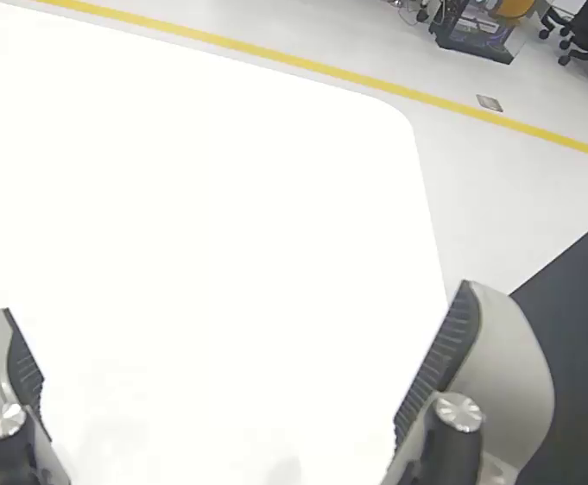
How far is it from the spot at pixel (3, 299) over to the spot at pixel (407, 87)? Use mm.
2287
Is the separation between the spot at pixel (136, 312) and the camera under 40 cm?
yes
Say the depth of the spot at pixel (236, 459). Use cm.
21.4
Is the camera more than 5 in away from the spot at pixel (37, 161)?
yes
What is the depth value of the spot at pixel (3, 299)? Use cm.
22.5
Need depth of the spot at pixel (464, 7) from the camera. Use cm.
257.1
